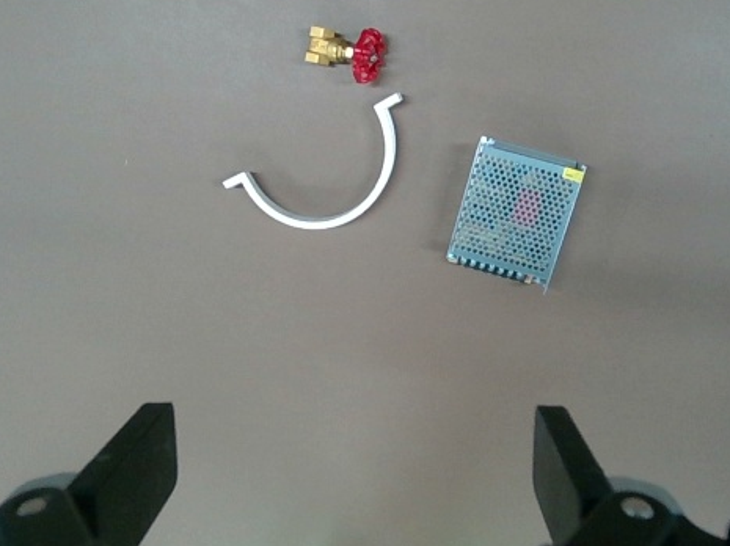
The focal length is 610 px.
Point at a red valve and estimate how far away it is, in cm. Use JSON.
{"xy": [372, 46], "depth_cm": 56.0}
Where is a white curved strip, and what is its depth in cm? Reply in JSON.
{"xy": [242, 179], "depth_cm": 61.0}
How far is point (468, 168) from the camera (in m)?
0.61
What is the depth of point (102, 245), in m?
0.66
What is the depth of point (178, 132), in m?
0.63
